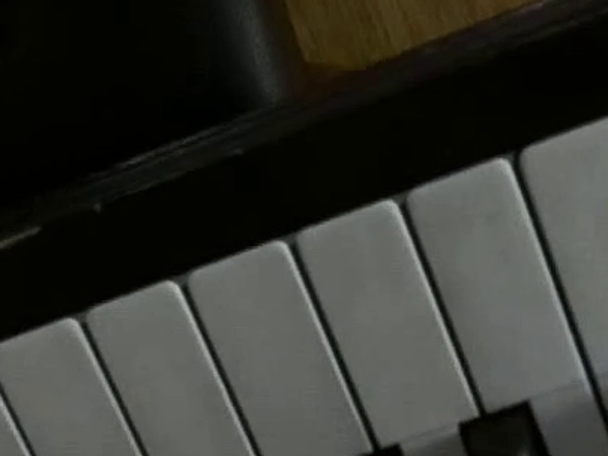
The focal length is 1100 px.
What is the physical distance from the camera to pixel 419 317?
21.9 cm

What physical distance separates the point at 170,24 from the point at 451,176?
32.3 centimetres

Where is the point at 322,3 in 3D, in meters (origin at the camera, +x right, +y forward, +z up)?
(0.018, 0.974, 0.190)

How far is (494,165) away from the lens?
0.689 feet

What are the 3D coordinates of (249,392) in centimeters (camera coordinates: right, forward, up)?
(-1.1, 22.9, -3.4)

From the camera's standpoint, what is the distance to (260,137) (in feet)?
0.79

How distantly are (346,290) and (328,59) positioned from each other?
30.41 inches

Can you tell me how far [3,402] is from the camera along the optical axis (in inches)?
9.54

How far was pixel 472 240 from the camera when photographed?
0.21m

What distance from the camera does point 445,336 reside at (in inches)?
8.59

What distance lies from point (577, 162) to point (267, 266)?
65 millimetres

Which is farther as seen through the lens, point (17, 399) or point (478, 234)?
point (17, 399)

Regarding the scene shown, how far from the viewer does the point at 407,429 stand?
223 millimetres

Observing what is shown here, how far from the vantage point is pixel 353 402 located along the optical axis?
0.738 ft

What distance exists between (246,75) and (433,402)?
31.5 cm

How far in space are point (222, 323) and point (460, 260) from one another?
0.05 meters

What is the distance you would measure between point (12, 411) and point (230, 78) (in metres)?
0.29

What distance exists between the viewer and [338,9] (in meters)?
0.97

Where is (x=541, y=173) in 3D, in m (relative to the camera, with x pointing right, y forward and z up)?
(0.045, 0.208, 0.011)
